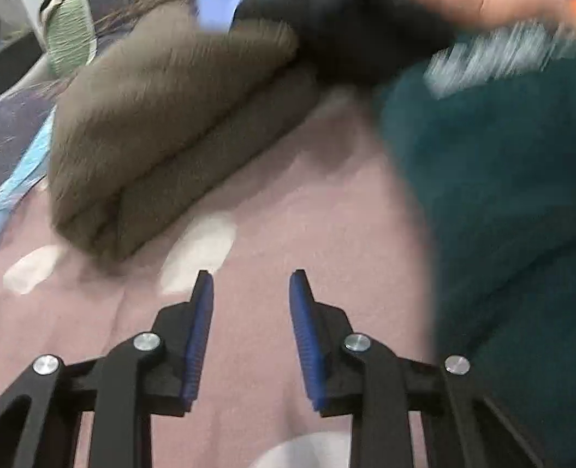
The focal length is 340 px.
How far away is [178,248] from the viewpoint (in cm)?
23.4

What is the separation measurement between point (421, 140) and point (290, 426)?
0.181 meters

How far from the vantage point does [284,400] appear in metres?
0.148

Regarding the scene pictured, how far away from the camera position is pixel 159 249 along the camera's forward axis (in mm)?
241

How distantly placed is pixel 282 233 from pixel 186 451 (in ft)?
0.469

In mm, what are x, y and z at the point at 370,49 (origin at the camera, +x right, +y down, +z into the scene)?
(63, -129, 209)

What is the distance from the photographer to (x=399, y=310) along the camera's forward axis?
16.2cm

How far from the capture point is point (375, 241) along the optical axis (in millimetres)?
193

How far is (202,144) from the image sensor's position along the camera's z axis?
0.790 ft

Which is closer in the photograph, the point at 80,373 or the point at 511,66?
the point at 80,373

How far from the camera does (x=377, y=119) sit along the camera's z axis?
25.6 cm

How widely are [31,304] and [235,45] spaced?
0.277m

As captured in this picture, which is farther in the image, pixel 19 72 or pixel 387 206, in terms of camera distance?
pixel 19 72

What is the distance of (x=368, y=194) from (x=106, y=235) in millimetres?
200

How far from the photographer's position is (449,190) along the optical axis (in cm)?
17.8

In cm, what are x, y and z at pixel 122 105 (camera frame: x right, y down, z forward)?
(-11.8, -9.1, 20.6)

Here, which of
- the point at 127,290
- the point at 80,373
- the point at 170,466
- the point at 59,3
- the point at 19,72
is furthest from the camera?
the point at 19,72

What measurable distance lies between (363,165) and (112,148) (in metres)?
0.183

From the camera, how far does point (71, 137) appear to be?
0.205m

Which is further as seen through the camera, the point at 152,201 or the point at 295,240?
the point at 152,201

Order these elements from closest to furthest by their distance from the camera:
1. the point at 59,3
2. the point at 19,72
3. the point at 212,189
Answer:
the point at 212,189, the point at 59,3, the point at 19,72

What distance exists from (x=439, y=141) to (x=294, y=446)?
0.189 meters

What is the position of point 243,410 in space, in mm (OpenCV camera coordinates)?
(-19, 88, 149)
